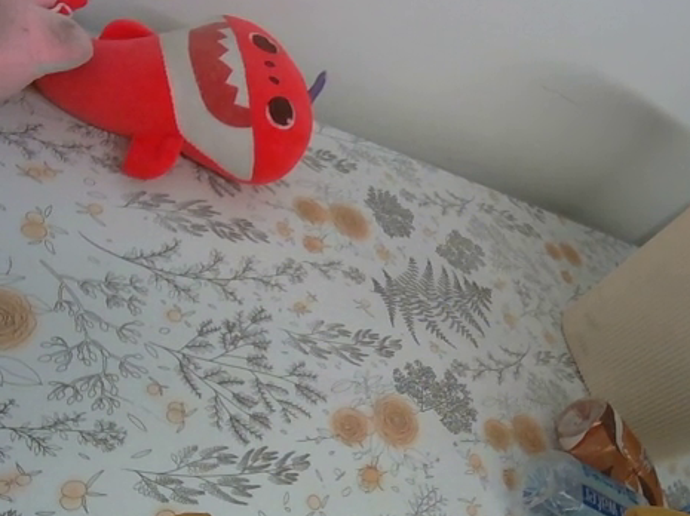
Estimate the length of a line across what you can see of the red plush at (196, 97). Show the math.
Real span ≈ 18.2 cm
Endpoints: (41, 92), (310, 102)
Span in the image = √((310 − 41)² + (102 − 92)²) = 269 px
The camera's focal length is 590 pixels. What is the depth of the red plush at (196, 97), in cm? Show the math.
Depth = focal length × real span / span in the image = 590 × 18.2 / 269 = 39.9 cm
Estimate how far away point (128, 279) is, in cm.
37.1
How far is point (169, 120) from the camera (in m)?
0.399
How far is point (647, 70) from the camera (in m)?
0.697
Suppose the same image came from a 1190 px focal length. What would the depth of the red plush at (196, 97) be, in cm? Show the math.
Depth = focal length × real span / span in the image = 1190 × 18.2 / 269 = 80.5 cm
